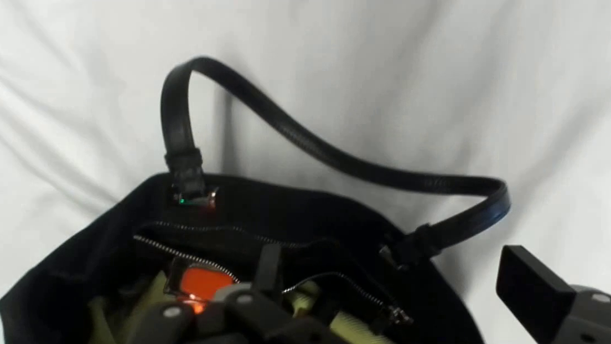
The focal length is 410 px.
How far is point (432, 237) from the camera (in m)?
0.23
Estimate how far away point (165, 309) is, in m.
0.11
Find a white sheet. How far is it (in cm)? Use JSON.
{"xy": [506, 89], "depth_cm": 30.6}
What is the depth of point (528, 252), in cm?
14.7
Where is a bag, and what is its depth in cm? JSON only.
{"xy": [198, 217], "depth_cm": 23.2}
